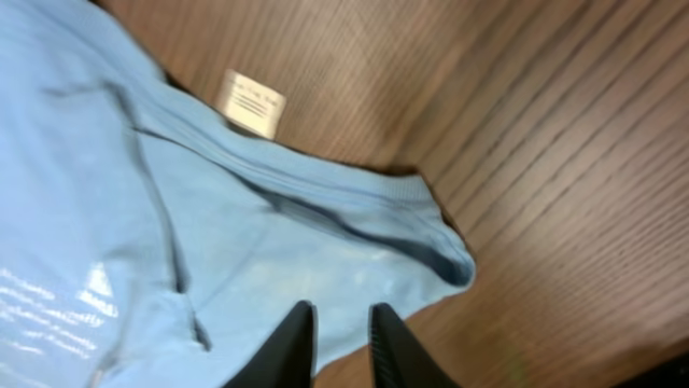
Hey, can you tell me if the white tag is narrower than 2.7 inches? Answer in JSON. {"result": true}
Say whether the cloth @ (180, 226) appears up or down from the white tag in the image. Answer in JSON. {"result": "down"}
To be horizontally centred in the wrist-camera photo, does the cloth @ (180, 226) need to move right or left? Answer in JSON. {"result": "right"}
